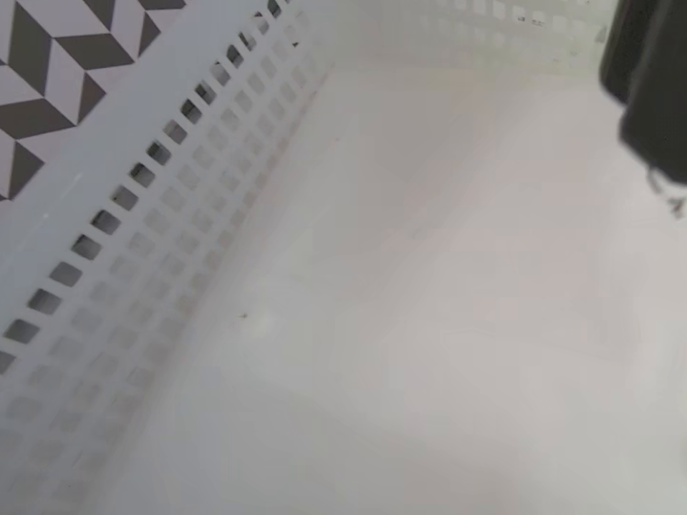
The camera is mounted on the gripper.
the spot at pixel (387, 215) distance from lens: 26.9 cm
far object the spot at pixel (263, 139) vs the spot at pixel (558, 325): the spot at pixel (263, 139)
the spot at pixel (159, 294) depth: 26.5 cm
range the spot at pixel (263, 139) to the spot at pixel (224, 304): 9.0 cm
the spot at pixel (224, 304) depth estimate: 27.5 cm
